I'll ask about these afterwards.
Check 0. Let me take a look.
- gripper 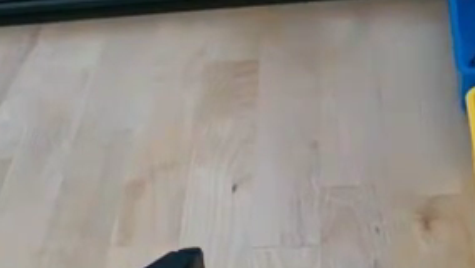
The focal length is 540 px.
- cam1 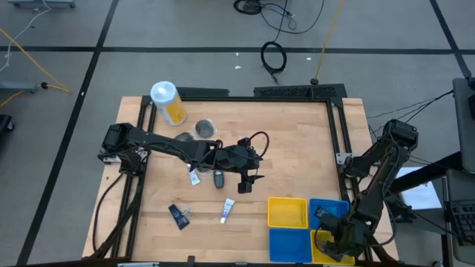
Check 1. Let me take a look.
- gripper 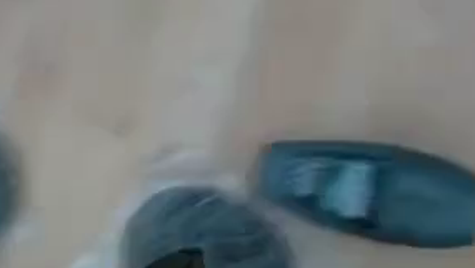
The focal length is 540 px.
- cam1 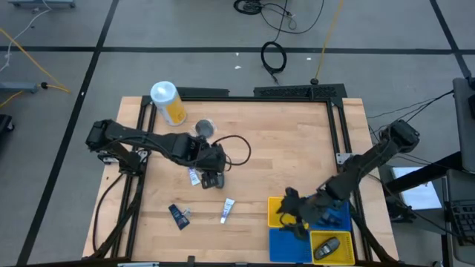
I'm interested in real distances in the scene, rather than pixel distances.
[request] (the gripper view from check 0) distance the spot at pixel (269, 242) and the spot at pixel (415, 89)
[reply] 16.4 cm
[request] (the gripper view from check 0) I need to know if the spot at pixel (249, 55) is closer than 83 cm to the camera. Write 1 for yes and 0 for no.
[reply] 1
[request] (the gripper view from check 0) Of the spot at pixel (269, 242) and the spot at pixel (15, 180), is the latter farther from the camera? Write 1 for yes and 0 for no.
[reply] 1
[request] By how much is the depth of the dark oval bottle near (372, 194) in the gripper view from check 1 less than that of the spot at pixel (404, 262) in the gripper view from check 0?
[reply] 8.3 cm
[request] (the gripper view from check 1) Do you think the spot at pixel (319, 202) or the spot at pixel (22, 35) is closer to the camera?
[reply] the spot at pixel (319, 202)
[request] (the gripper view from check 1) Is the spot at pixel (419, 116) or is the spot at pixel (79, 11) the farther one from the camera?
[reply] the spot at pixel (79, 11)
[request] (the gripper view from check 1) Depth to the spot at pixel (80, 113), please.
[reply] 31.0 cm
